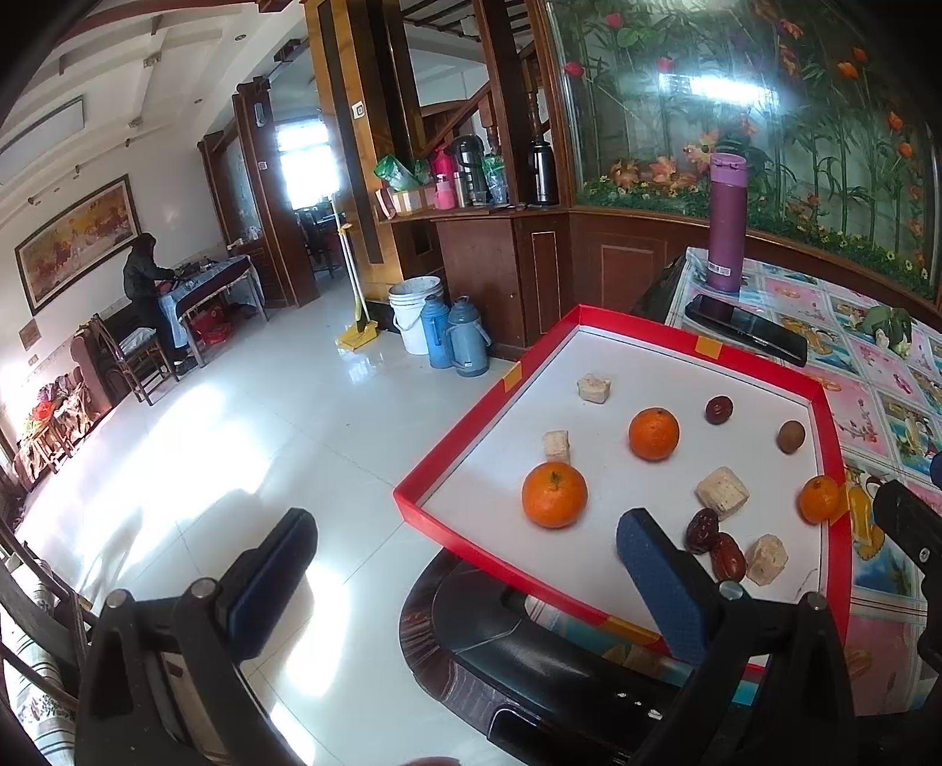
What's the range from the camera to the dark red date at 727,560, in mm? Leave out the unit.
139
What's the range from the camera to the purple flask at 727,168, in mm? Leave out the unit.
333
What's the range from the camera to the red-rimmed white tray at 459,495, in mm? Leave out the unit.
214
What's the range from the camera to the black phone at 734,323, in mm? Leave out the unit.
337
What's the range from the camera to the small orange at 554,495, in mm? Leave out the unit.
173
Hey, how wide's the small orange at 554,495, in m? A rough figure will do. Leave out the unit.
0.03
